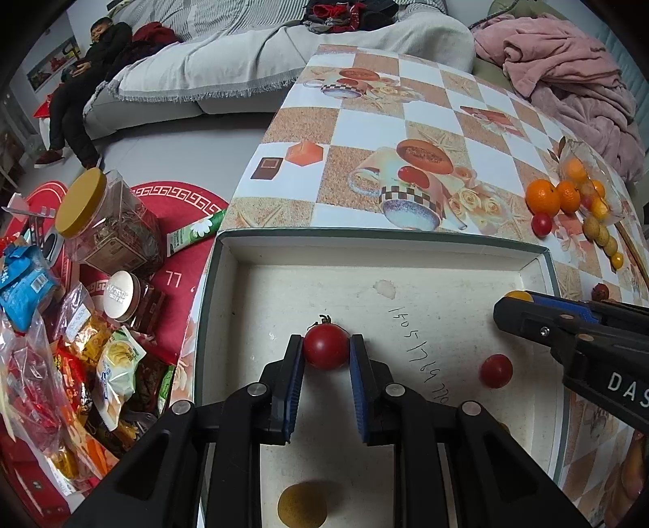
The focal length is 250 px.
- more distant of the spot at pixel (200, 250) / the spot at pixel (501, 201): spot at pixel (200, 250)
- the spot at pixel (478, 393) depth (from camera) (centimetres): 11.8
- depth reading for the spot at pixel (271, 242) (centimetres): 12.5
- the spot at pixel (387, 325) depth estimate (centimetres): 13.3
- depth to the spot at pixel (167, 331) (centimetres): 31.4
